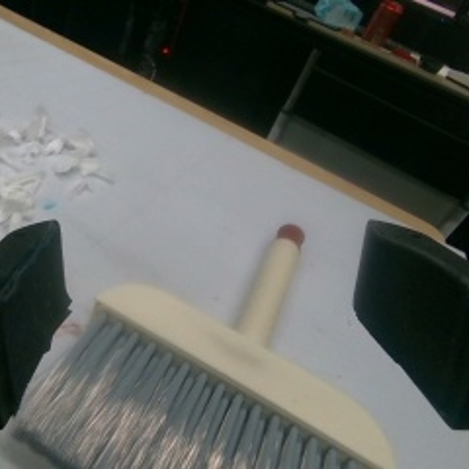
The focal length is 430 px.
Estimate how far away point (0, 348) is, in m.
0.07
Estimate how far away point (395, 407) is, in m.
0.25
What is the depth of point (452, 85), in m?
1.06
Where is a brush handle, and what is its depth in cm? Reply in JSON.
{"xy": [270, 286], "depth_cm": 28.4}
